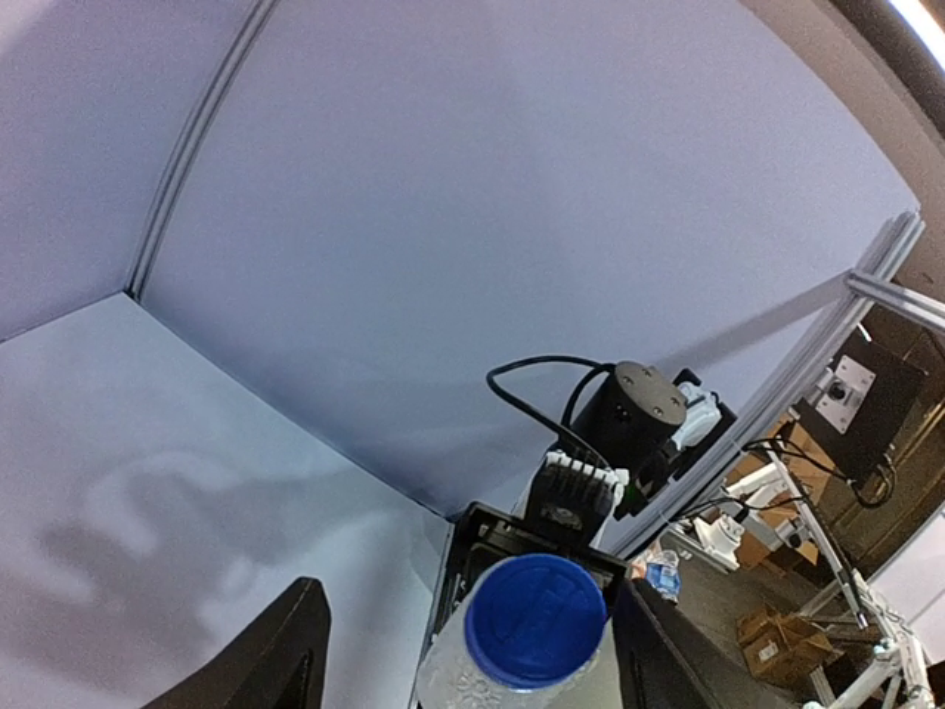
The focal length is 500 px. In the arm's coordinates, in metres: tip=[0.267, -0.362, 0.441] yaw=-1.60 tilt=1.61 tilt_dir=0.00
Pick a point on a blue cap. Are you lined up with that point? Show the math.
Blue cap: at (536, 616)
Going straight down, the gripper lands at: (453, 620)
Gap right in the image: about 0.017 m
Gap up in the image: about 0.002 m
Image right, in the arm's axes = (cos(yaw), sin(yaw)) = (cos(-1.60), sin(-1.60)) = (-0.029, -1.000)
Image up, in the arm's axes = (-sin(yaw), cos(yaw)) = (1.000, -0.029)
Move = gap right * image right + gap up * image up = 0.017 * (-0.029, -1.000) + 0.002 * (1.000, -0.029) = (0.002, -0.017) m
New position = tip + move = (0.267, -0.362) + (0.002, -0.017) = (0.269, -0.379) m
Length of the move = sqrt(0.002^2 + (-0.017)^2) = 0.017 m
Lined up (within 0.02 m)? 0.017 < 0.02, so yes
